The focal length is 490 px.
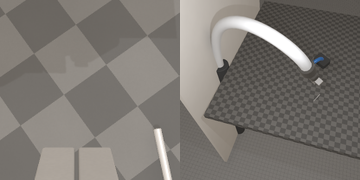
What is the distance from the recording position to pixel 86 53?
0.22 meters

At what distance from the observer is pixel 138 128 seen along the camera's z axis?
0.21m

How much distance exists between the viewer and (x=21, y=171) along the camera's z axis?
0.21m

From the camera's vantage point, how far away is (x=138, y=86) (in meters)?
0.21

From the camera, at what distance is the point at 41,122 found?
0.690ft

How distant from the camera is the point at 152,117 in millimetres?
211

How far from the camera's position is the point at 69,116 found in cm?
21.1
